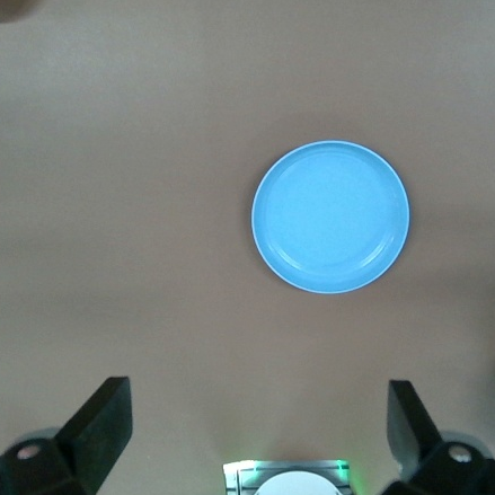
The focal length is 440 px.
To reach the blue plate seen at (330, 217), the hand has to go right.
In the gripper's forward direction, the gap from the tips to the blue plate seen at (330, 217) measures 16.3 inches.
Looking through the wrist camera, the vertical separation between the gripper's forward line and the blue plate seen at (330, 217) is 1.2 inches up.
